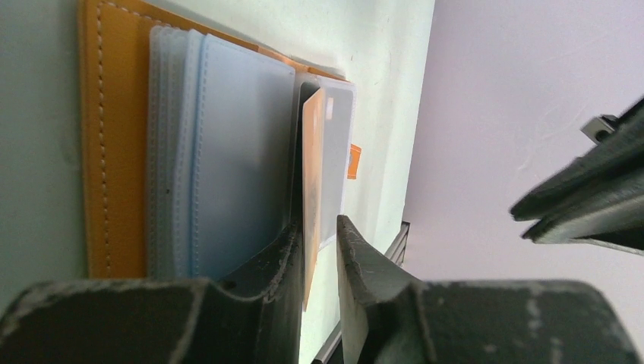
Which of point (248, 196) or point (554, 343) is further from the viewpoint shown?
point (248, 196)

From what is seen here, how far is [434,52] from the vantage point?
1.713 feet

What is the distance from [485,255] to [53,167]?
2.001 feet

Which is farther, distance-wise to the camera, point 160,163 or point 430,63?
point 430,63

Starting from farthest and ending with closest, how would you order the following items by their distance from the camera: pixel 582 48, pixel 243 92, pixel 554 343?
pixel 582 48
pixel 243 92
pixel 554 343

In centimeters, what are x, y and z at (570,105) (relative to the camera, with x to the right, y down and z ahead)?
(35.6, -11.3, 46.5)

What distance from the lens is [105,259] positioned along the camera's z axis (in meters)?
0.079

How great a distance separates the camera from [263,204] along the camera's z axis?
0.120 metres

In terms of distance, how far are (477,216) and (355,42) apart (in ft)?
1.457

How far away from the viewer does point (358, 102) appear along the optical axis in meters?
0.237

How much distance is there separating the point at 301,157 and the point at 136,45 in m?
0.074

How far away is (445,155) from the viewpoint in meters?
0.551

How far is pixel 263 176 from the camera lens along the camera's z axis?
11.7cm

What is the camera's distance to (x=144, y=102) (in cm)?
8.0

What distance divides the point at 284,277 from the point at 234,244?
3.5 centimetres

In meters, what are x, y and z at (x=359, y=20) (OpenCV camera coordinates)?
(0.023, -0.105, 0.208)

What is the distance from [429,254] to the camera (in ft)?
1.971

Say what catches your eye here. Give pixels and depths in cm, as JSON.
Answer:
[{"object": "open card holder", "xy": [114, 151], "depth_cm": 7.6}, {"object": "orange card", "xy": [312, 151], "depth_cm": 14.4}]
